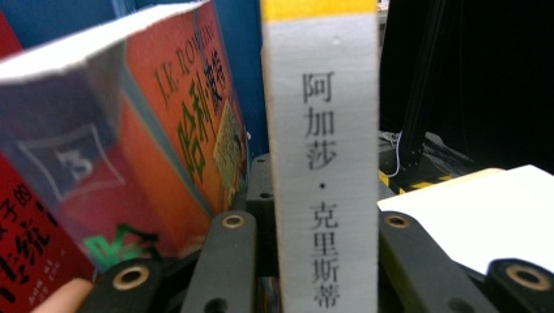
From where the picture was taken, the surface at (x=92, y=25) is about 0.17 m away.
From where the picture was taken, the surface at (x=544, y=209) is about 0.34 m away.
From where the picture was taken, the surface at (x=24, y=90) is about 0.04 m away.
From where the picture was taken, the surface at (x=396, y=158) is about 1.49 m away.
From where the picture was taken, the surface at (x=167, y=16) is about 0.08 m away.
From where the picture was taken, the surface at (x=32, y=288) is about 0.12 m away.
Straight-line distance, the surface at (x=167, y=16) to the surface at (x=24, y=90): 0.06 m.
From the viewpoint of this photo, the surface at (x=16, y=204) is 0.12 m away.
